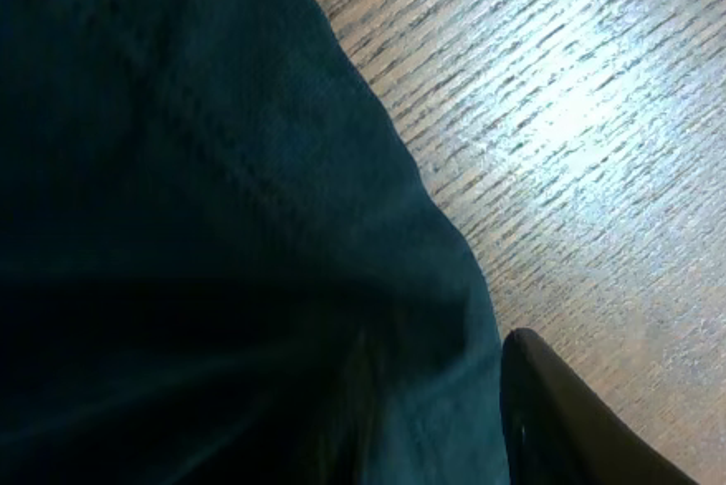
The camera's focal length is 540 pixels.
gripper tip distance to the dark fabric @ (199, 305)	4.1 cm.
